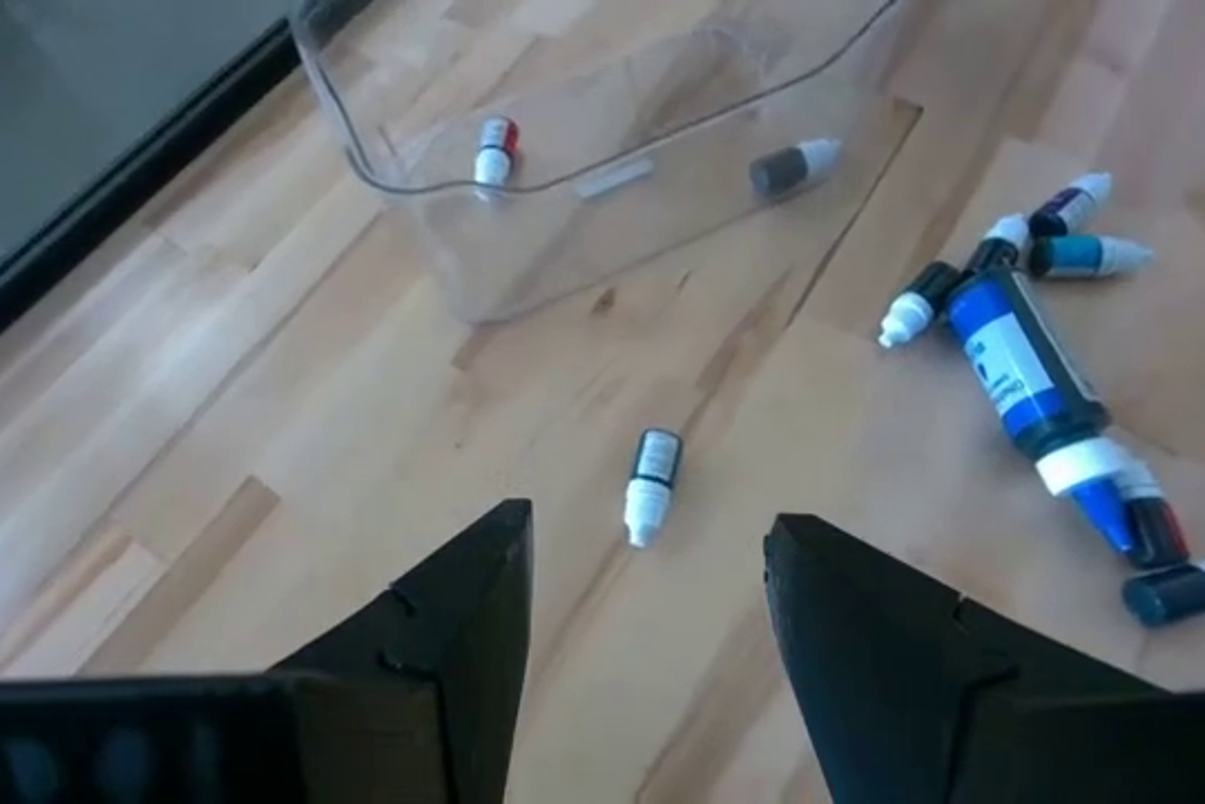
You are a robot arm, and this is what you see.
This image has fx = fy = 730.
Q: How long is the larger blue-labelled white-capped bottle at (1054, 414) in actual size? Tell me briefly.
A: The real-world length of the larger blue-labelled white-capped bottle at (1054, 414) comes to approximately 4.8 in.
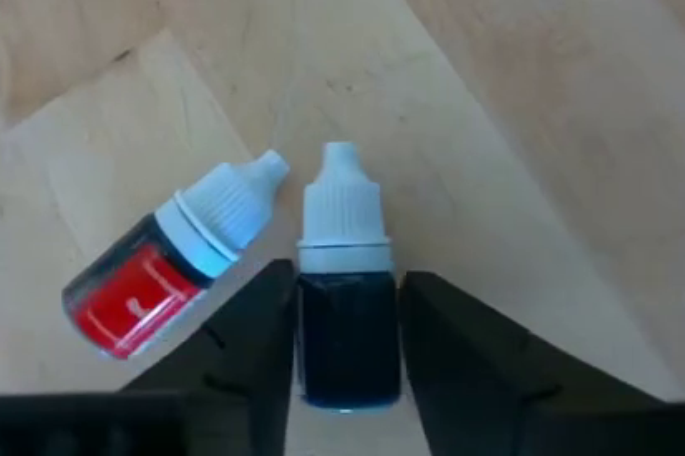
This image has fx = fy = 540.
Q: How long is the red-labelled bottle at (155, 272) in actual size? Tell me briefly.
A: The real-world length of the red-labelled bottle at (155, 272) comes to approximately 2.0 in.
